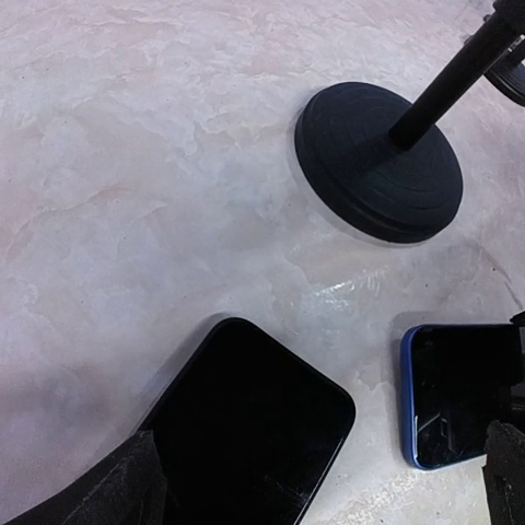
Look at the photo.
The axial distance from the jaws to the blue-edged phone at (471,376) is 79mm.
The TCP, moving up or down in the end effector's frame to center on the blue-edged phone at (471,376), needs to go 49mm down.
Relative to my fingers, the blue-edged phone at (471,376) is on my right.
